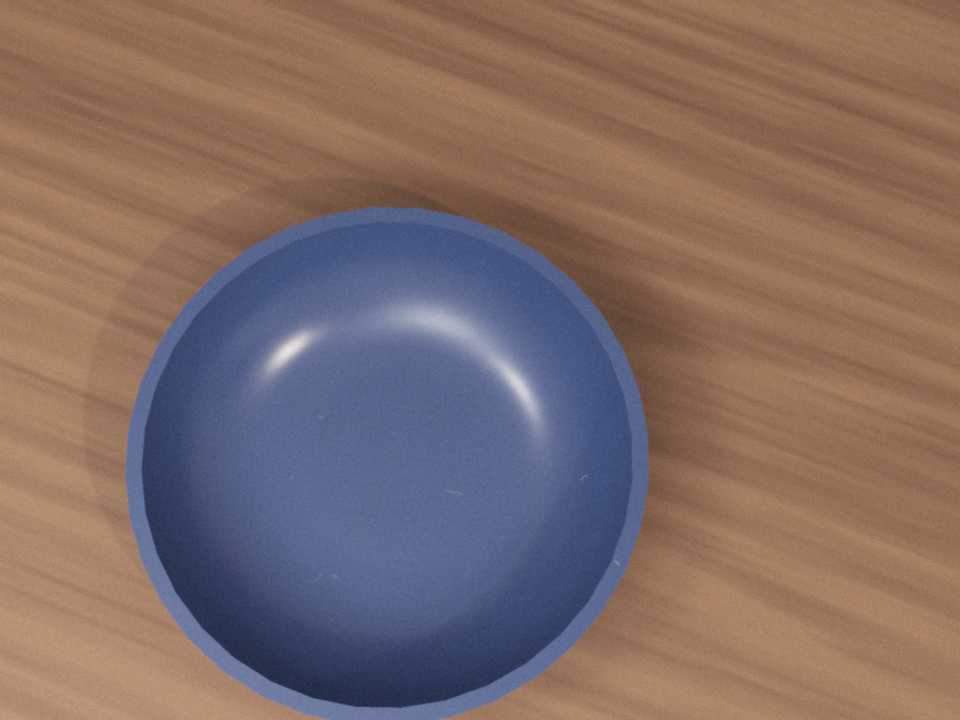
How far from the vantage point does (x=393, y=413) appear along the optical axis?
0.258 meters

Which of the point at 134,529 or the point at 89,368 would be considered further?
the point at 89,368

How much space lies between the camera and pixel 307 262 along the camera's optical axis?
25.2cm

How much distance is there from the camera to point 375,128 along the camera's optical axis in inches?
10.90

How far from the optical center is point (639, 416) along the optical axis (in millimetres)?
238

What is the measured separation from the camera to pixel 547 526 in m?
0.250

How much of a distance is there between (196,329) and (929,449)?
14.9cm

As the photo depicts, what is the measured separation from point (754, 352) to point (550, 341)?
45 mm

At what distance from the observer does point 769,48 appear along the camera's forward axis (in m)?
0.281

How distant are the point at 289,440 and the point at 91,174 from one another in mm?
74

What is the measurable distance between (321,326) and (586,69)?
82mm

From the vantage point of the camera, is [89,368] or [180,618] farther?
[89,368]

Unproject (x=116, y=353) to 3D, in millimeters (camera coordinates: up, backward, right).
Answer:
(1, -265, -76)

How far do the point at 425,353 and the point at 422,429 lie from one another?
16 millimetres

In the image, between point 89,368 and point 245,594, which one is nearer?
point 245,594

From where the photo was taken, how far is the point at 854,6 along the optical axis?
284 mm

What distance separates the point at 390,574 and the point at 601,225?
0.086 meters

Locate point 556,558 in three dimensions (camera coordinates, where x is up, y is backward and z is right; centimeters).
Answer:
(-3.8, -24.5, 1.5)

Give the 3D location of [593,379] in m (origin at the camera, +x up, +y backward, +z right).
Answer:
(-0.004, -0.247, 0.022)

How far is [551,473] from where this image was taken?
0.253m

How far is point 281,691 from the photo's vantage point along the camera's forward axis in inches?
8.91
